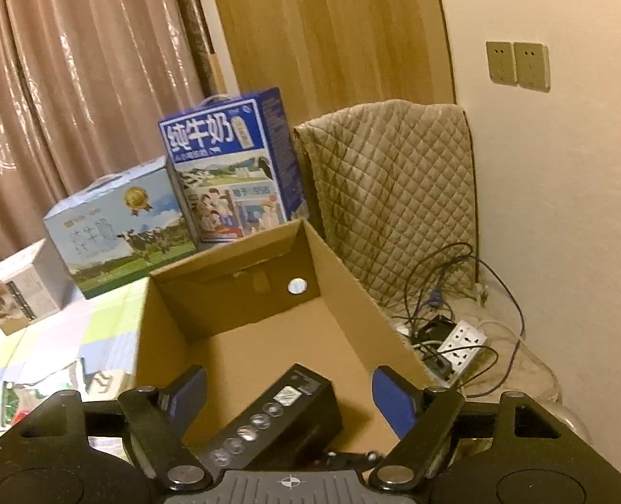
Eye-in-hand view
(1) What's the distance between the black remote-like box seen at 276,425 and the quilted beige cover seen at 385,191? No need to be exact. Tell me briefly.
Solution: I get 61 centimetres.
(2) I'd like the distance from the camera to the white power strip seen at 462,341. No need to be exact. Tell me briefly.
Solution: It's 69 centimetres away.
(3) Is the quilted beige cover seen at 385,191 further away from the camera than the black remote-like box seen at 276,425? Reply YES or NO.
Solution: YES
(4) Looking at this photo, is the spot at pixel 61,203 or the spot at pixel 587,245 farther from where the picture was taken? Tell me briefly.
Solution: My answer is the spot at pixel 61,203.
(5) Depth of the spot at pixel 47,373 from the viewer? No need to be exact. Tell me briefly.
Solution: 47 centimetres from the camera.
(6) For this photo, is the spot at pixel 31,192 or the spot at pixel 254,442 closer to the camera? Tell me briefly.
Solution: The spot at pixel 254,442 is closest.
